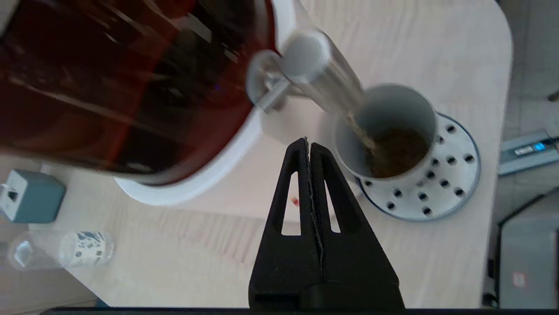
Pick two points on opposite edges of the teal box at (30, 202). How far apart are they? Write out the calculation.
Real size ≈ 14.7 cm
Endpoints: (28, 223), (35, 171)
Apparent size = √((35 − 28)² + (223 − 171)²) = 52 px
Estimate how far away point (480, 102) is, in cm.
31.9
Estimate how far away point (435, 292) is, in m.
0.299
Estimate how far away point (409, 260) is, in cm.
31.9
